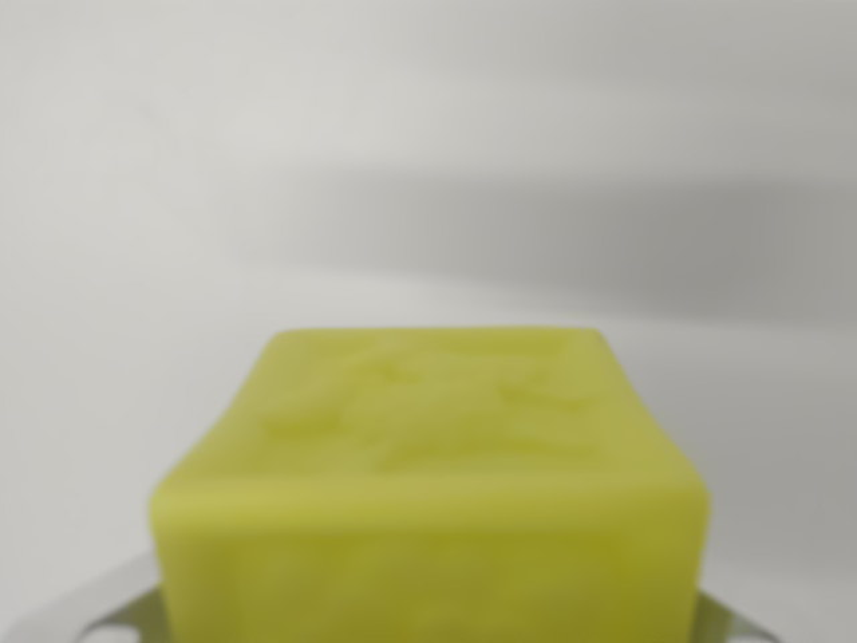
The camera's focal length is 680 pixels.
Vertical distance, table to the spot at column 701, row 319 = 0mm.
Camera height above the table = 287mm.
